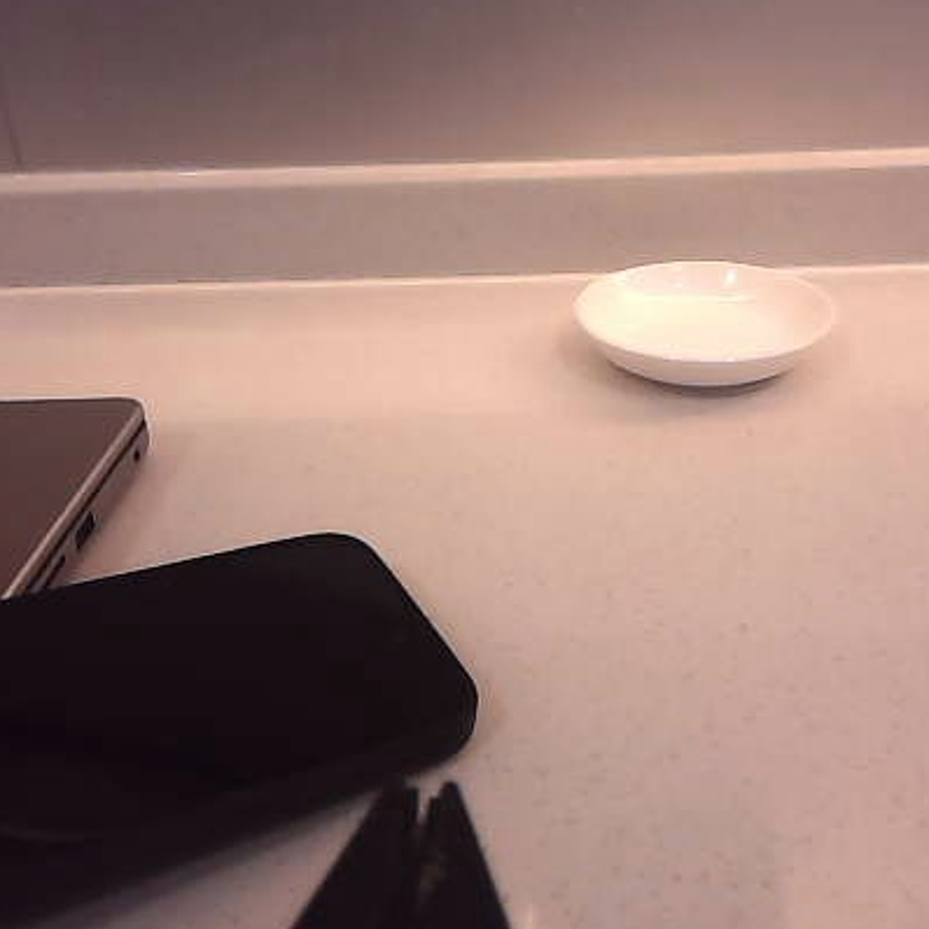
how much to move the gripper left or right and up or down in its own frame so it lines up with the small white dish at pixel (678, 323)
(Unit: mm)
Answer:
65 right, then 118 down
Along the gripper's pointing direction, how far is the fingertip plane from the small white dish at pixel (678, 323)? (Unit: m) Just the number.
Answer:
0.338
